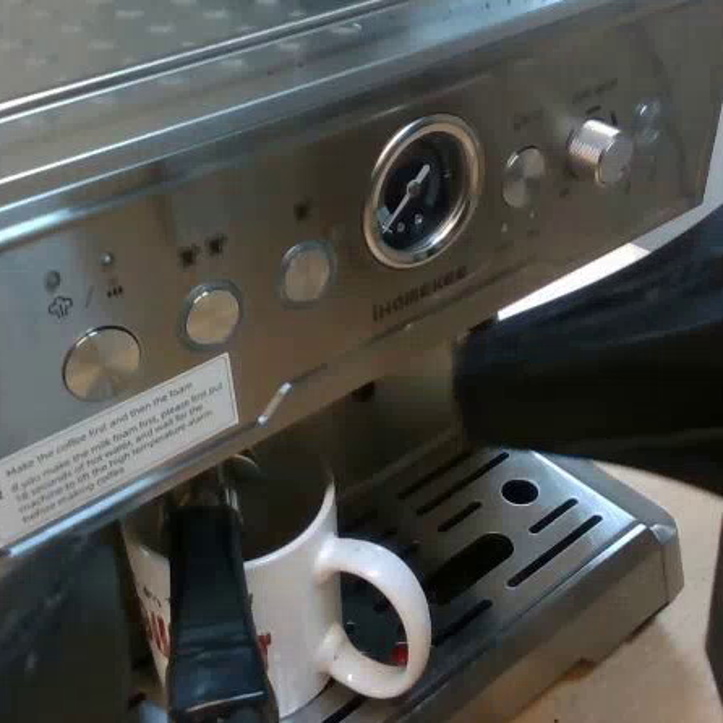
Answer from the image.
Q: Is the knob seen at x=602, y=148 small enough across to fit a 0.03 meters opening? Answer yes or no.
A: yes
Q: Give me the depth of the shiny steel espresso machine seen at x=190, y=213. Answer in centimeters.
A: The shiny steel espresso machine seen at x=190, y=213 sits about 22.8 centimeters away.
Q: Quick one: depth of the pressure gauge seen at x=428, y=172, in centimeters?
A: Close to 28.2 centimeters.
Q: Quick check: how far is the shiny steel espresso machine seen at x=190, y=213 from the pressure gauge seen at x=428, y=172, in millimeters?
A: That's roughly 81 millimeters.
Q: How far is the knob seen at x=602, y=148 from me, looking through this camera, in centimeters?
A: The camera is 31.4 centimeters from the knob seen at x=602, y=148.
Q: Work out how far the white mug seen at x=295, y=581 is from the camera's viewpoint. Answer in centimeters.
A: Depth: 36.0 centimeters.
